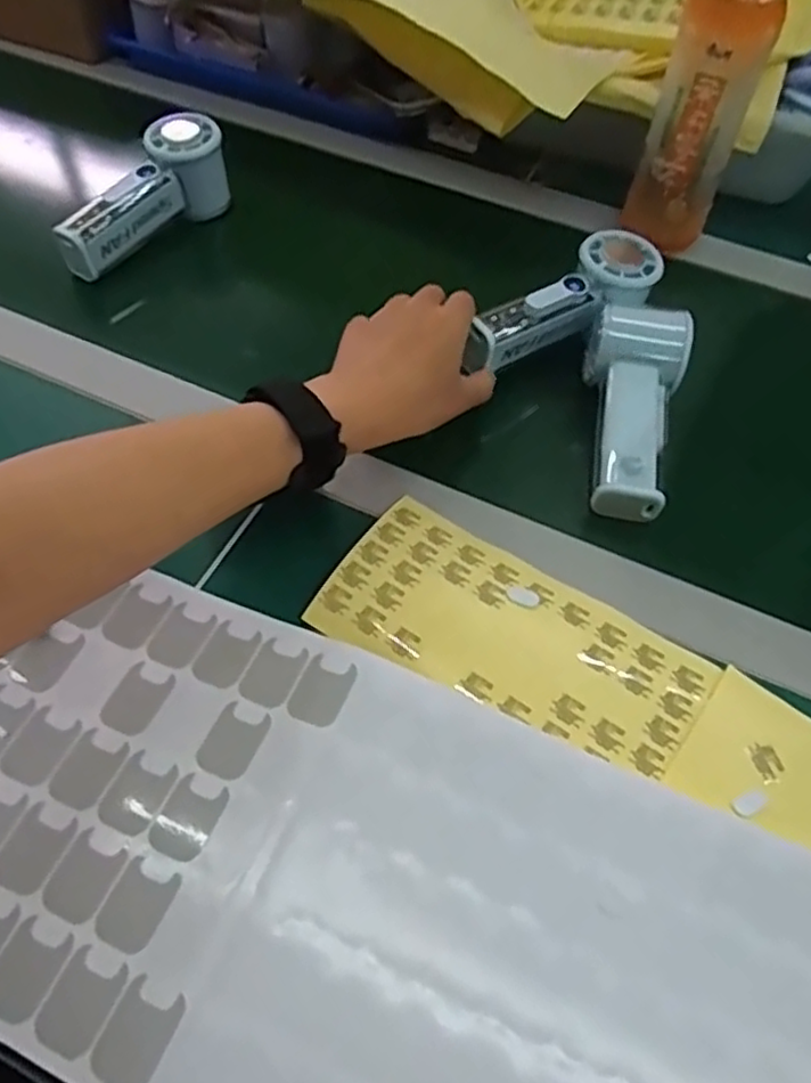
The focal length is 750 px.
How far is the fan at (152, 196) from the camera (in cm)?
56.9
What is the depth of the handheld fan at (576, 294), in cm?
50.5
